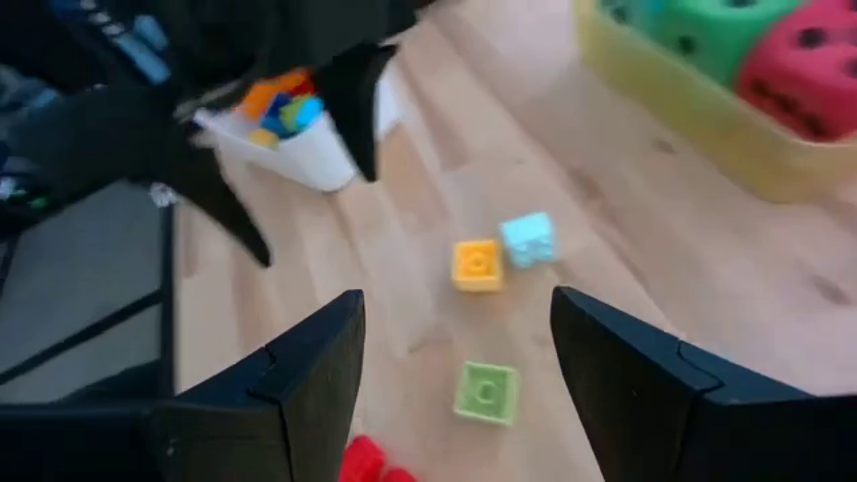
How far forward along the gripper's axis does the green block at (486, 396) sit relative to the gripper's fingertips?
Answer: It's 11.9 centimeters.
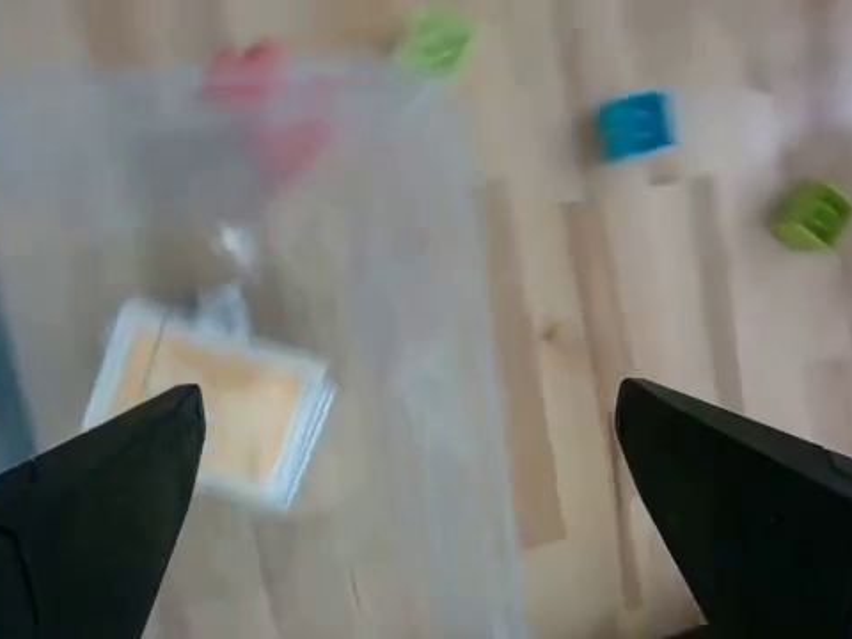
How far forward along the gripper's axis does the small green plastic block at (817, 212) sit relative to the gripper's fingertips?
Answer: It's 24.1 centimeters.
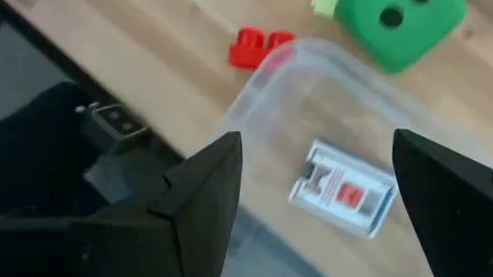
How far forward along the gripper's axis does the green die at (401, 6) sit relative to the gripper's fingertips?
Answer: It's 16.2 centimeters.
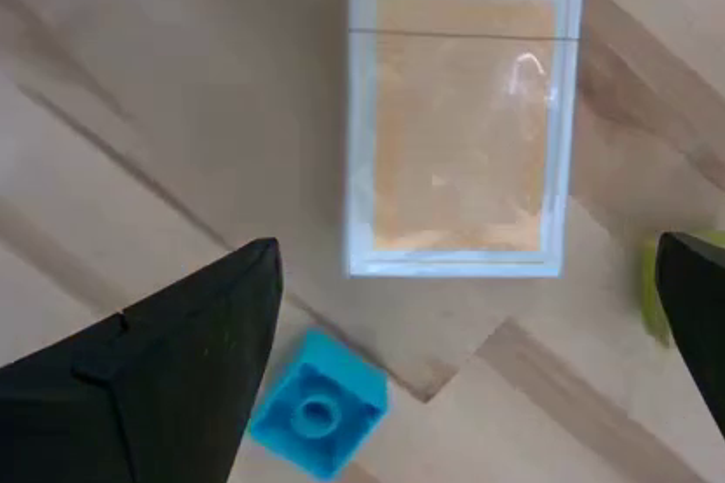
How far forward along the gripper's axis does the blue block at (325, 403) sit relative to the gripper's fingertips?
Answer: It's 4.0 centimeters.
